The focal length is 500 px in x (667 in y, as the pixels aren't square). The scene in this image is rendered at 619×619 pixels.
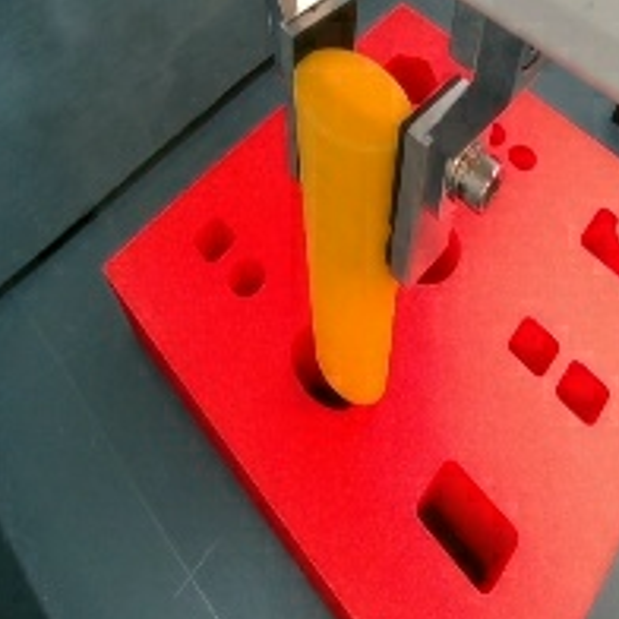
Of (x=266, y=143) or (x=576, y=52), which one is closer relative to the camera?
(x=576, y=52)

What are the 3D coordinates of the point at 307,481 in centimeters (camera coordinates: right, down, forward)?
(-0.1, 5.2, 20.0)

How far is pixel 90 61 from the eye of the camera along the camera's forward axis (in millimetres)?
313

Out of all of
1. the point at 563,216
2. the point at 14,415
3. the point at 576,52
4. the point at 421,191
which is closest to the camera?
the point at 576,52

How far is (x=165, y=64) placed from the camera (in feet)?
1.103

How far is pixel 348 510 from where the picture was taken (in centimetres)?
19.4

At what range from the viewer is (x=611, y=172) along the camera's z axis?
259 millimetres

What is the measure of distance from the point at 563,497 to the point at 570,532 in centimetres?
1.0

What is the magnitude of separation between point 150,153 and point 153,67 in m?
0.042

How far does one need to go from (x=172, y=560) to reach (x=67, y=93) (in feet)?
0.720

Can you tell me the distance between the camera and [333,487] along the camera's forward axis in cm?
19.8

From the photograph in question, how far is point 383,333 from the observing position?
0.537ft

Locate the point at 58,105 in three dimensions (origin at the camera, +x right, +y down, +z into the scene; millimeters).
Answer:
(-154, -94, 307)

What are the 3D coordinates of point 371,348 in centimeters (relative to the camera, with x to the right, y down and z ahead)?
(2.1, 1.0, 16.8)

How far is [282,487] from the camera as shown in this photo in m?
0.199

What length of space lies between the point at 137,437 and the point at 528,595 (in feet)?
0.633

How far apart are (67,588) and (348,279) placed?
0.185 meters

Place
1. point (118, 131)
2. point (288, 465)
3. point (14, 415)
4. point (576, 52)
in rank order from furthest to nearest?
1. point (118, 131)
2. point (14, 415)
3. point (288, 465)
4. point (576, 52)

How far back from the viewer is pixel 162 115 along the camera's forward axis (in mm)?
338

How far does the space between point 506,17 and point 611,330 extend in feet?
0.631

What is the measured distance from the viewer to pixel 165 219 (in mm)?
258

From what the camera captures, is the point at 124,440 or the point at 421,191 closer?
the point at 421,191

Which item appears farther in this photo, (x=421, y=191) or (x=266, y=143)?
(x=266, y=143)
